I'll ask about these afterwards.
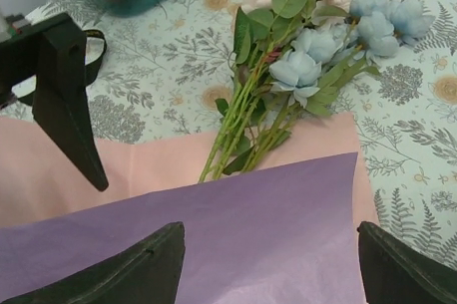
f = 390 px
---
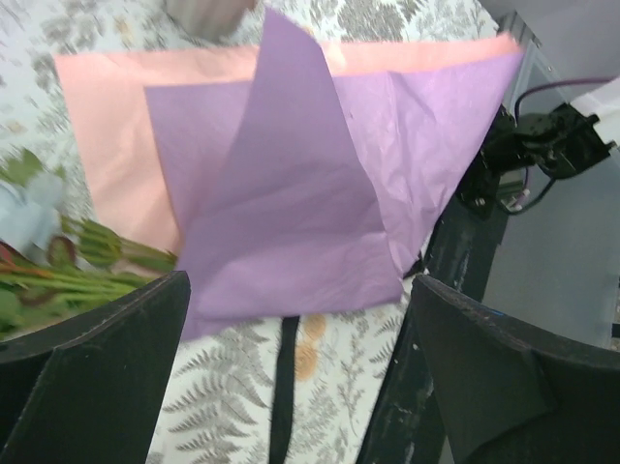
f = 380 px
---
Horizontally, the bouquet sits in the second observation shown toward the left.
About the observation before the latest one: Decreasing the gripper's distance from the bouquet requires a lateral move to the right.
